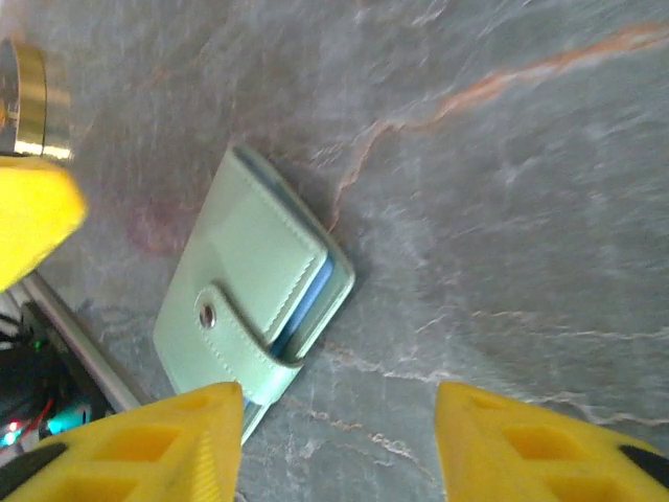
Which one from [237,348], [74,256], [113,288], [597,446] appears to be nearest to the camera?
[597,446]

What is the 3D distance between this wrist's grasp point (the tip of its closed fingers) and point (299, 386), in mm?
70

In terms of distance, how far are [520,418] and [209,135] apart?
183mm

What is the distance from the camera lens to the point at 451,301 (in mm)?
118

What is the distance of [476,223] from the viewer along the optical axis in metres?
0.11

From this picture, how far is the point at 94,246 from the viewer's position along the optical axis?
301 mm

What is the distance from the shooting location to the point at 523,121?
0.346ft

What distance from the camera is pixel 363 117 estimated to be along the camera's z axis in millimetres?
139

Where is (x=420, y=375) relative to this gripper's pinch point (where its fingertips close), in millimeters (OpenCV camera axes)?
(25, 4, 31)

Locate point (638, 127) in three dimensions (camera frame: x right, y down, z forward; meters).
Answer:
(0.066, -0.027, 0.090)

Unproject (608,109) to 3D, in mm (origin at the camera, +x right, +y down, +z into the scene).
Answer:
(62, -32, 93)

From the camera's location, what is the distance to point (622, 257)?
3.59 inches

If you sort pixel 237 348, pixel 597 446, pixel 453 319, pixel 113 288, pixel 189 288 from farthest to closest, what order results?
1. pixel 113 288
2. pixel 189 288
3. pixel 237 348
4. pixel 453 319
5. pixel 597 446

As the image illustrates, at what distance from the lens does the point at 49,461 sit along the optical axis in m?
0.06

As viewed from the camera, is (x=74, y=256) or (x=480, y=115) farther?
(x=74, y=256)

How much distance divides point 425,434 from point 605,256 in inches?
2.81

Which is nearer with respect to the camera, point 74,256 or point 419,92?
point 419,92

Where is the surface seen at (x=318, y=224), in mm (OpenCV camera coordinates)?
(-7, -8, 145)

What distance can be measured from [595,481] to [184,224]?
0.20 meters

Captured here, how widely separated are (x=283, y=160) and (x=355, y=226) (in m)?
0.05

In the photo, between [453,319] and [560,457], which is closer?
[560,457]

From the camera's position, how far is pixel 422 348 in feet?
0.41

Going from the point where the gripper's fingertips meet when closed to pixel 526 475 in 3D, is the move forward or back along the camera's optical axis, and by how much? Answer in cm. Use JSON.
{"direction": "back", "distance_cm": 3.7}

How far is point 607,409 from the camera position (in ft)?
0.30

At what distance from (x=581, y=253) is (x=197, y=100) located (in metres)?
0.19

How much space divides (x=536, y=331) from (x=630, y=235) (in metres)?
0.03

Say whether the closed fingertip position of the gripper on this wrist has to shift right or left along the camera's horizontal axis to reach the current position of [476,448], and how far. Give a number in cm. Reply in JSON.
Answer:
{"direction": "right", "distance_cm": 2.3}
